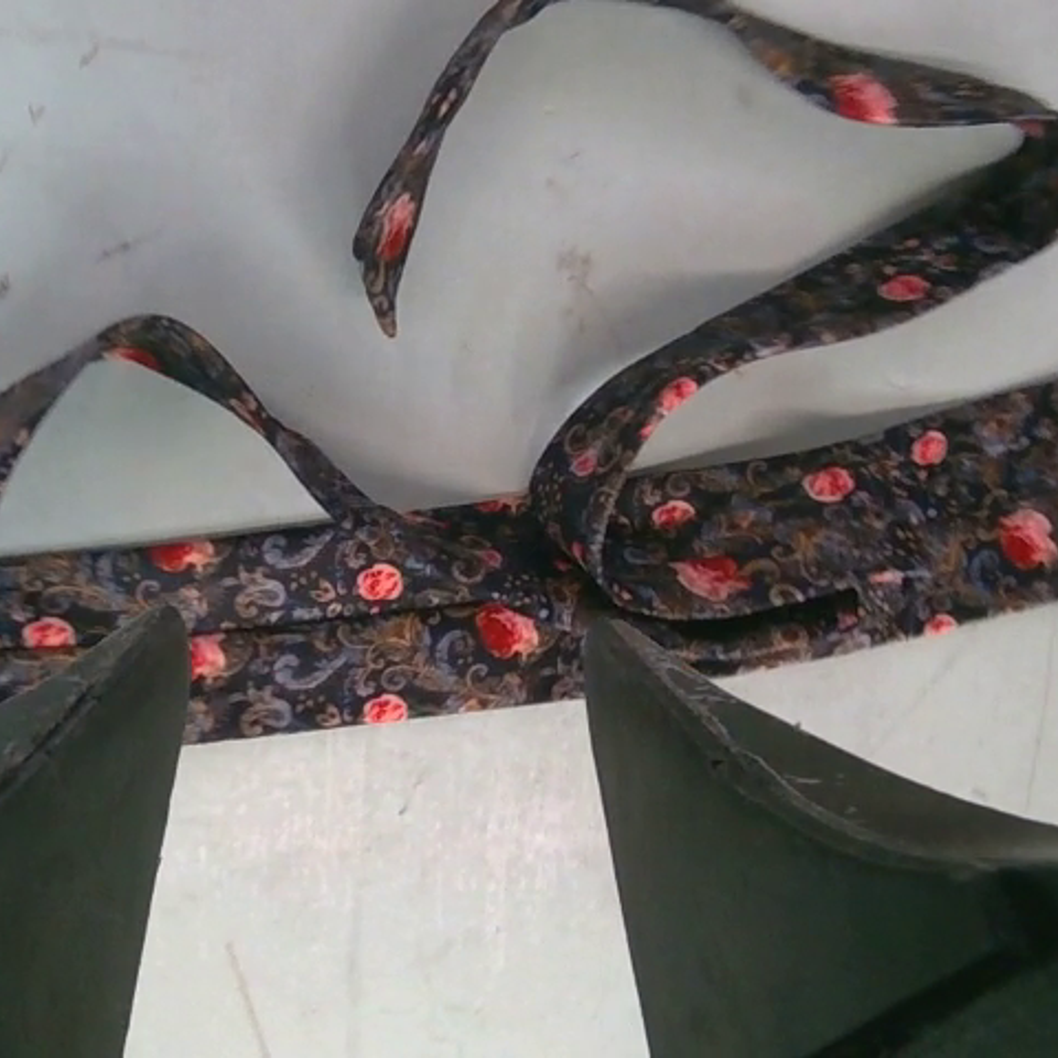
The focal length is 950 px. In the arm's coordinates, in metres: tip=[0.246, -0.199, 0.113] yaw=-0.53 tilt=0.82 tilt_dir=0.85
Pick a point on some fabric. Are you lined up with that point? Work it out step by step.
Fabric: pixel (382, 616)
Where the gripper would land, going straight down: (302, 564)
Error right in the image ≈ 0.021 m
Error up in the image ≈ -0.014 m
Image right, in the arm's axes = (cos(yaw), sin(yaw)) = (cos(-0.53), sin(-0.53)) = (0.863, -0.506)
Image up, in the arm's axes = (-sin(yaw), cos(yaw)) = (0.506, 0.863)
Move = error right × image right + error up × image up = 0.021 × (0.863, -0.506) + (-0.014) × (0.506, 0.863) = (0.011, -0.023) m
Target = tip + move = (0.246, -0.199) + (0.011, -0.023) = (0.257, -0.222) m
Length of the move = √(0.011² + (-0.023)²) = 0.025 m
Lined up (within 0.02 m)? 0.025 ≥ 0.02, so no
